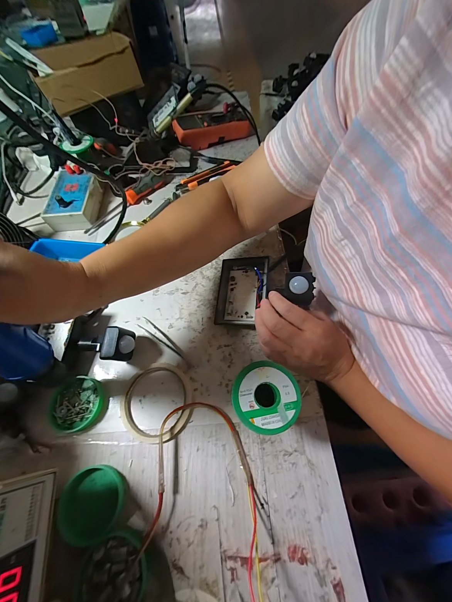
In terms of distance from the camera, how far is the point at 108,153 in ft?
1.73

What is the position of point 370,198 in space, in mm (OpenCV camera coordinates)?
(130, -93, 202)

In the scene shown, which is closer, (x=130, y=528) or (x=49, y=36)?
(x=130, y=528)

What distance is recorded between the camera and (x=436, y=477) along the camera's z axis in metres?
0.23

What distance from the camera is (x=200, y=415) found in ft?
0.93

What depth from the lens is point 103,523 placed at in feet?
0.76

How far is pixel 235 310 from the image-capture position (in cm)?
33.9

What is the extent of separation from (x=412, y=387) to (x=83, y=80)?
2.423ft

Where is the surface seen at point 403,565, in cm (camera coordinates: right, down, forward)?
(27.0, 40.2, 34.0)

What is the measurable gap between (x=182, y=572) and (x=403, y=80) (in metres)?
0.45

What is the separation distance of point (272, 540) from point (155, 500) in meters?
0.13

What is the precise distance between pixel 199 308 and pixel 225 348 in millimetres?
79

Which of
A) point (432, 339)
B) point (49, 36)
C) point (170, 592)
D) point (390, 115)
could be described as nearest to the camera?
point (390, 115)

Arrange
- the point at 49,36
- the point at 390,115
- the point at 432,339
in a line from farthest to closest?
the point at 49,36 > the point at 432,339 > the point at 390,115

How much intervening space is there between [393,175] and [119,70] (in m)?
0.58

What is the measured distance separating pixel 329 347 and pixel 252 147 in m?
0.53

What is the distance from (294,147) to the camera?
0.21m

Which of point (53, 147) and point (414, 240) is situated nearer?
point (414, 240)

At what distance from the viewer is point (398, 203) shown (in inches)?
7.13

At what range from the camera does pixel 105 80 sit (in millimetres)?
467

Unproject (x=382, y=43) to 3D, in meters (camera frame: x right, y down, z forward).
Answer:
(0.108, -0.178, 0.154)

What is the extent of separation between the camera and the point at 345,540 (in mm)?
227

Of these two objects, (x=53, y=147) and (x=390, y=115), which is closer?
(x=390, y=115)
